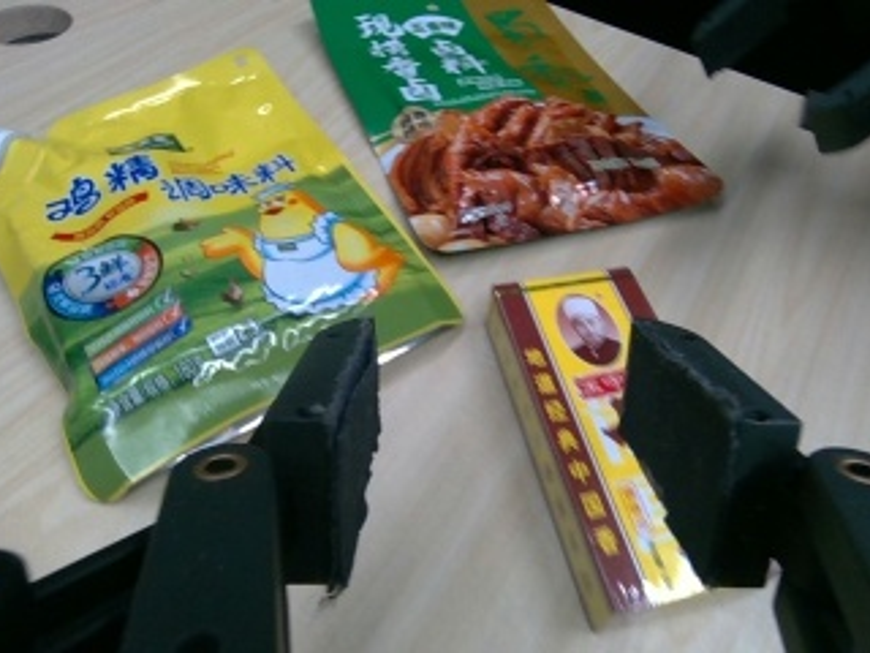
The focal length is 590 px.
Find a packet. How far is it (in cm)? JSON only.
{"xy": [188, 232], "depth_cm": 22.9}
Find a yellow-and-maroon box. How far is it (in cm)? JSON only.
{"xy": [561, 319], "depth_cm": 21.8}
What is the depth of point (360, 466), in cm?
8.5
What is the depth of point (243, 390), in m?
0.198
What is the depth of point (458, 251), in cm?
26.8
